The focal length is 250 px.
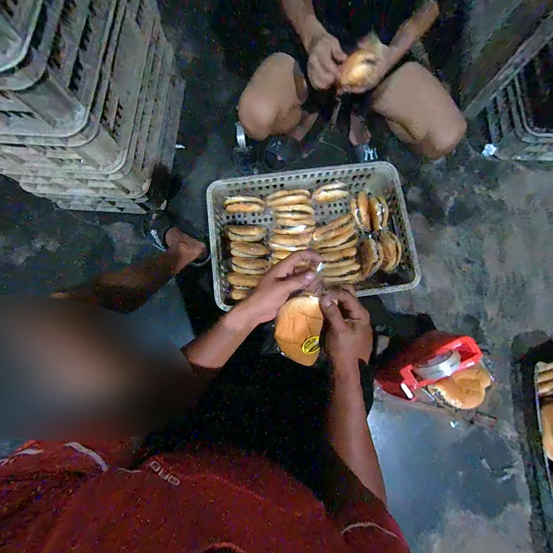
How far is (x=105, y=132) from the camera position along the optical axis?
59.2cm

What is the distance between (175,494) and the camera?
0.34 metres

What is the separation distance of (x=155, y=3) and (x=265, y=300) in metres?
0.95

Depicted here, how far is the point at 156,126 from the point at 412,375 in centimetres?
102.5

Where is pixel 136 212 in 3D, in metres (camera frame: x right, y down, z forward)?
(-0.505, -0.233, 0.889)

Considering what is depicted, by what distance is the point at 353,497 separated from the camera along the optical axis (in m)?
0.35

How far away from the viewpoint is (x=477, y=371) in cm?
54.7

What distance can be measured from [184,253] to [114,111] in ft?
1.28

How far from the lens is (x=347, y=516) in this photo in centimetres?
33.8

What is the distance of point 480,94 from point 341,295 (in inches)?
40.47

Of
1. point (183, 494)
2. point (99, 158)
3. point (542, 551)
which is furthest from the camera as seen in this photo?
point (542, 551)

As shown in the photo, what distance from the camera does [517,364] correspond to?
78.9 cm

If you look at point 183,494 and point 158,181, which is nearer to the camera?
point 183,494

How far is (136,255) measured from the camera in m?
0.88

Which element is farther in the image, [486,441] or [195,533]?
[486,441]

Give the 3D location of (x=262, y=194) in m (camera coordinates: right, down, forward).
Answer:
(-0.049, -0.286, 0.856)

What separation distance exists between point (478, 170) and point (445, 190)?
13.0 centimetres

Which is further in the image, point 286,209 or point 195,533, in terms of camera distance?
point 286,209

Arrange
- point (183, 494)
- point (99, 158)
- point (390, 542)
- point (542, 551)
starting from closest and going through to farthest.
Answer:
point (390, 542) → point (183, 494) → point (99, 158) → point (542, 551)

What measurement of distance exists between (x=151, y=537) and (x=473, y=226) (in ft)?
3.93

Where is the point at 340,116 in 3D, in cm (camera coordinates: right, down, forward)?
(23.5, -58.4, 89.6)

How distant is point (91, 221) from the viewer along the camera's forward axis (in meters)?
0.92

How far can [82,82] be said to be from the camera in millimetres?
510
